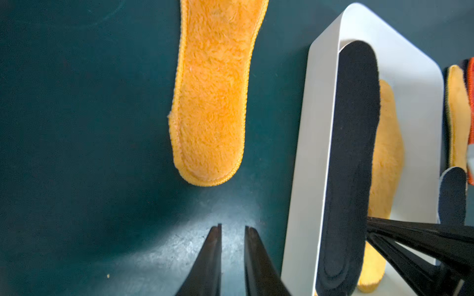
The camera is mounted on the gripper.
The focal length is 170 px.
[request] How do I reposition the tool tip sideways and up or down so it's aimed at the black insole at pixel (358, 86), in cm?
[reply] 12.0 to the right, 6.2 up
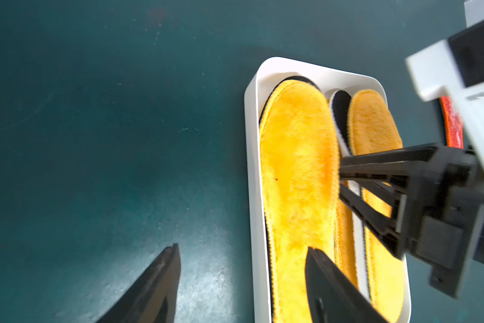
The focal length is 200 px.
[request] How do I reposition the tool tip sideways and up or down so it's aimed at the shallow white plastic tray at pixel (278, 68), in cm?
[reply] 3.2 to the right, 6.1 up
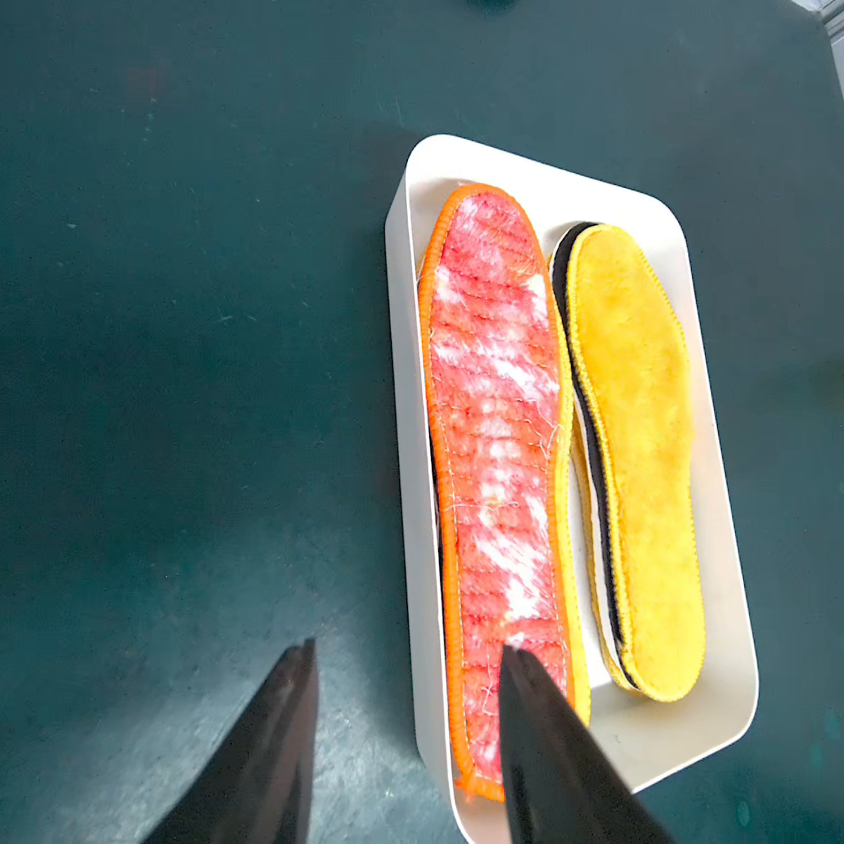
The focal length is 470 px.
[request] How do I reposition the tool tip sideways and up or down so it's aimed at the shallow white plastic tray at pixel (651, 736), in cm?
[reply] 11.4 to the right, 14.4 down
